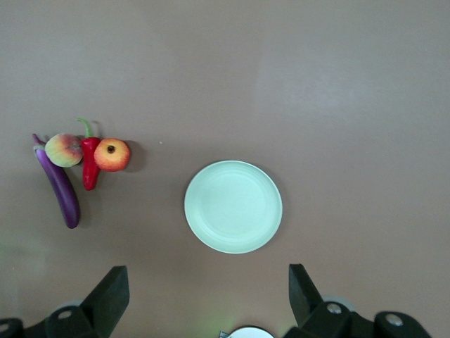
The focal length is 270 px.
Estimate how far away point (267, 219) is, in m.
0.63
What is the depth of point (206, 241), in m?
0.65
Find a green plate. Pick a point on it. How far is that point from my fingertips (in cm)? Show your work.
Where the fingertips would meet: at (208, 269), depth: about 16.4 cm
Green plate: at (233, 205), depth: about 64.4 cm
Forward = object depth - fingertip depth = 64.4 - 16.4 = 48.0 cm
Right of the fingertips: about 2.7 cm
Down from the fingertips: about 2.5 cm
Straight-line distance = sqrt(forward^2 + right^2 + down^2) = sqrt(48.0^2 + 2.7^2 + 2.5^2) = 48.1 cm
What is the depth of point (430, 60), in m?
0.54
